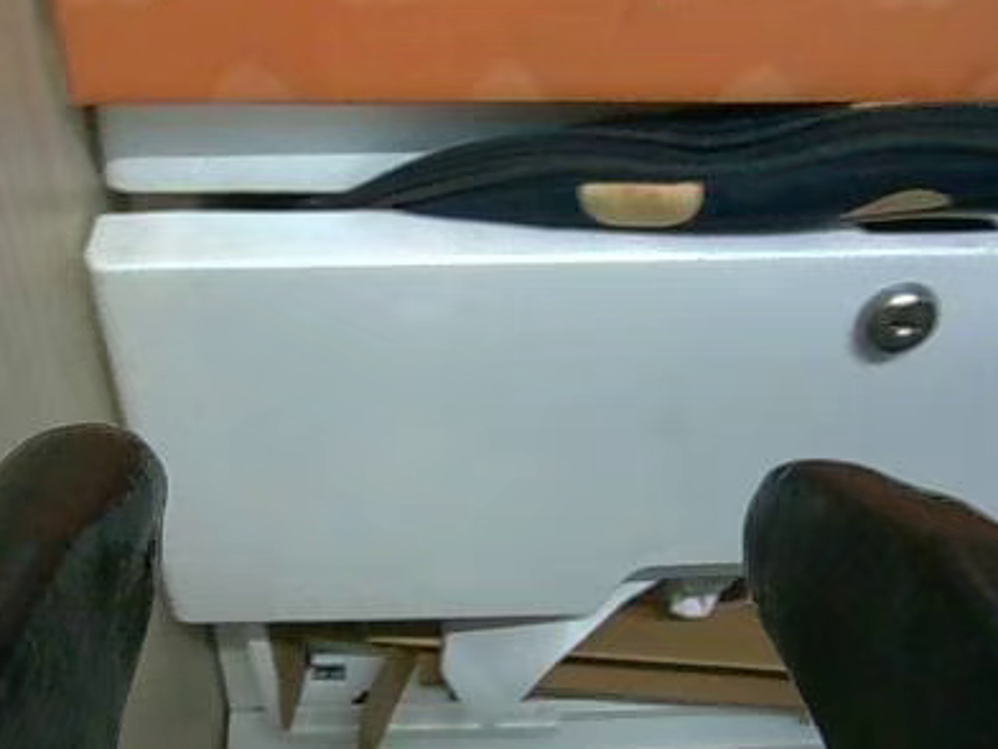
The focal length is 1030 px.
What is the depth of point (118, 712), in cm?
8.9
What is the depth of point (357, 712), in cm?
45.2
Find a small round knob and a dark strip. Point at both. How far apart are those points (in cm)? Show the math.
Small round knob: pixel (899, 317), depth ≈ 28.0 cm
Dark strip: pixel (775, 164), depth ≈ 25.7 cm
Offset across the image ≈ 5.6 cm
Depth offset = 28.0 - 25.7 = 2.3 cm
Straight-line distance = √(offset across the image² + depth offset²) = √(5.6² + 2.3²) = 6.1 cm
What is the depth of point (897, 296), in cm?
27.5
